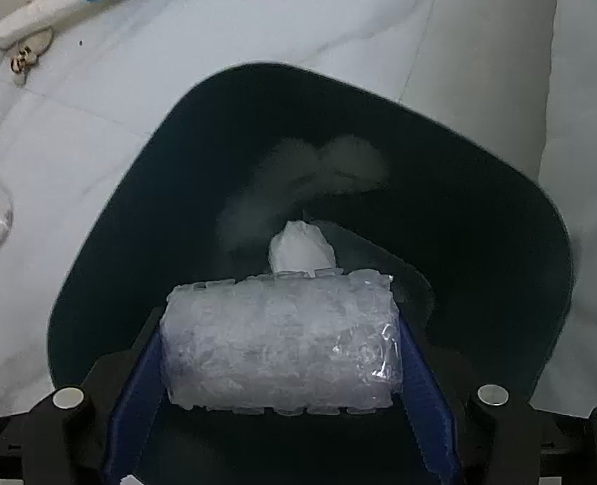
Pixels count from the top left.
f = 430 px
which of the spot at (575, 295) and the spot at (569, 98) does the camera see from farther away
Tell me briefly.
I think the spot at (569, 98).
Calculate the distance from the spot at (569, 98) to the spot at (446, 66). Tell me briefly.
Close to 29 cm.
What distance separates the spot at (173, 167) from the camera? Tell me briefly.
It's about 23 cm away.
